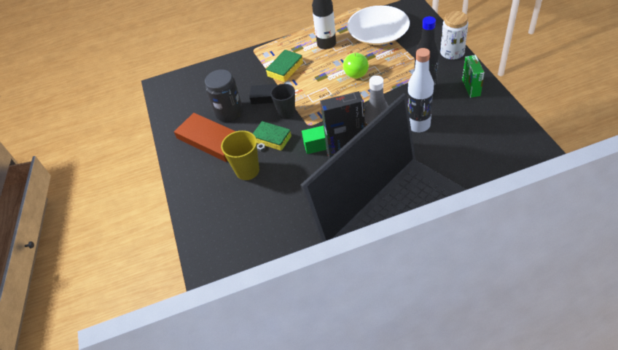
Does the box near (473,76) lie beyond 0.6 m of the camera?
yep

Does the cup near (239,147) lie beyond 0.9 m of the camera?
yep

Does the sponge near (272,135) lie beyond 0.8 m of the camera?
yep

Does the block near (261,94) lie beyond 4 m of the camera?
nope

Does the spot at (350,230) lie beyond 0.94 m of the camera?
yep

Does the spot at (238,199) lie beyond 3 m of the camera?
nope

